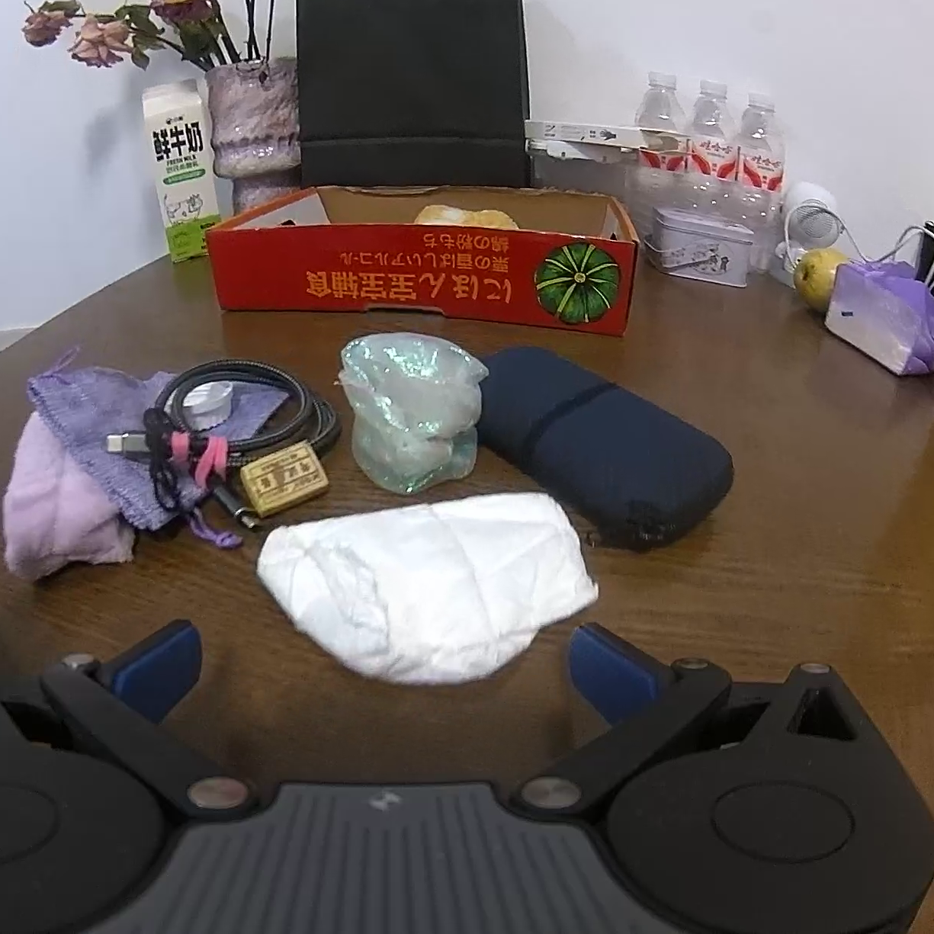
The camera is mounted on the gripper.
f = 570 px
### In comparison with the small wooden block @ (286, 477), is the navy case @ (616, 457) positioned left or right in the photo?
right

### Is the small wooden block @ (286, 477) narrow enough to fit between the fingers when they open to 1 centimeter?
no

